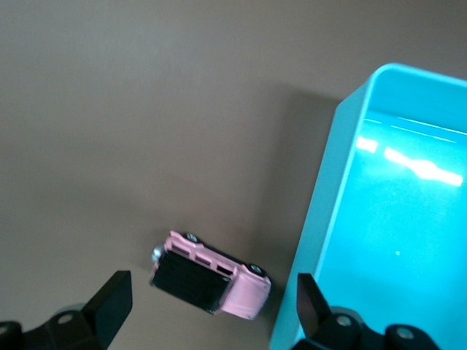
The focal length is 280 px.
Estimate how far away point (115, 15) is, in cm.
30.0
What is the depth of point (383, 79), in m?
0.229
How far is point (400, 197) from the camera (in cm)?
31.1
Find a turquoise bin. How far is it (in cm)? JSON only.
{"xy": [383, 243], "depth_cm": 31.6}
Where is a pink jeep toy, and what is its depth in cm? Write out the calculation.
Pixel: (198, 273)
Edge pixels: (154, 251), (263, 303)
Apparent span = √((263 − 154)² + (303 − 251)²) = 121 px
True span ≈ 13.0 cm
Depth = focal length × true span / apparent span = 280 × 13.0 / 121 = 30.1 cm
